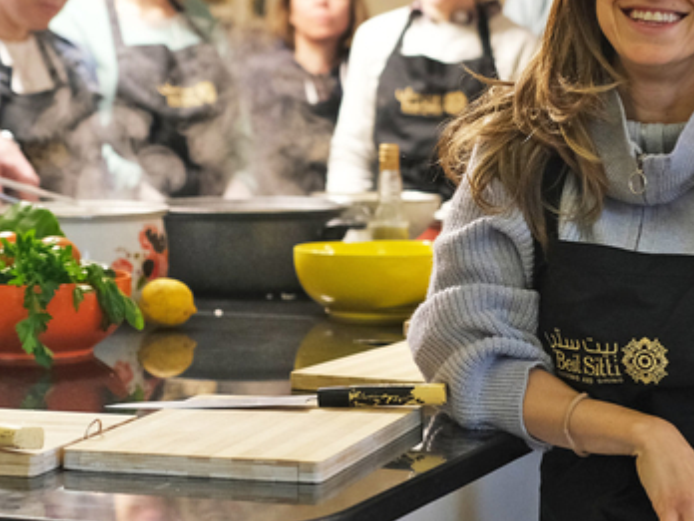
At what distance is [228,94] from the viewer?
9.97 ft

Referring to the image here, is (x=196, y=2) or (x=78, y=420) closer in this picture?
(x=78, y=420)

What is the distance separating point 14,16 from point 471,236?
5.16 ft

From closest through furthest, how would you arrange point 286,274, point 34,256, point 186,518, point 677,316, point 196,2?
point 186,518, point 677,316, point 34,256, point 286,274, point 196,2

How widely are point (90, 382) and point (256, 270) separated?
2.22 ft

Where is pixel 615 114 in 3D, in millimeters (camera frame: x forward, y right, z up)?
(1236, 254, 138)

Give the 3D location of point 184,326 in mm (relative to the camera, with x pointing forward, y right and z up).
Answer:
(1923, -237, -96)

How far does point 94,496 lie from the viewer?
1015mm

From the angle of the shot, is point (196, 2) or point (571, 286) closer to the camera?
point (571, 286)

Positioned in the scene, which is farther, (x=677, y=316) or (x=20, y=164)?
(x=20, y=164)

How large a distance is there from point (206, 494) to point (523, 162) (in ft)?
1.44

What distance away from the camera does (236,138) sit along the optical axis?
120 inches

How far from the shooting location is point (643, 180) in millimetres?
1189

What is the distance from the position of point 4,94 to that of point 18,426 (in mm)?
1527

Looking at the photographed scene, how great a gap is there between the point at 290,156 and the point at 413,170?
0.30 metres

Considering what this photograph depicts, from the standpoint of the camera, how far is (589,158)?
1.20m

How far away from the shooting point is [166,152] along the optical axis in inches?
112

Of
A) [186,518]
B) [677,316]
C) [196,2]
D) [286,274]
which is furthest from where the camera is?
[196,2]

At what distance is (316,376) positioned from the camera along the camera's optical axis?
1.45 meters

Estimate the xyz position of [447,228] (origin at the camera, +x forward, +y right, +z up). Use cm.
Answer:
(127, 10, 3)

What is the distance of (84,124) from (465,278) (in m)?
1.62

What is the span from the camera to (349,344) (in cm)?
175

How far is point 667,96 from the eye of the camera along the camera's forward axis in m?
1.27
